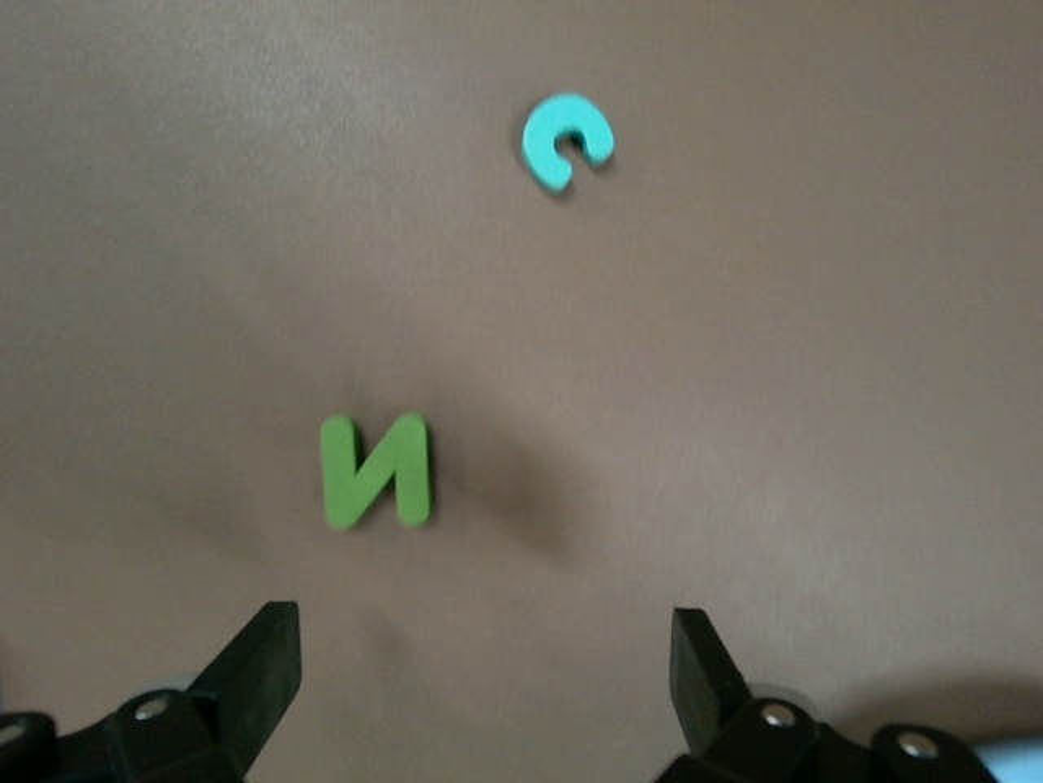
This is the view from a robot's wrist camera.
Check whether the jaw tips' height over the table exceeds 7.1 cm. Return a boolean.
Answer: False.
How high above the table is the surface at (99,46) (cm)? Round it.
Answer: 0
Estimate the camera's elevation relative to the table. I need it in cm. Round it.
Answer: 19
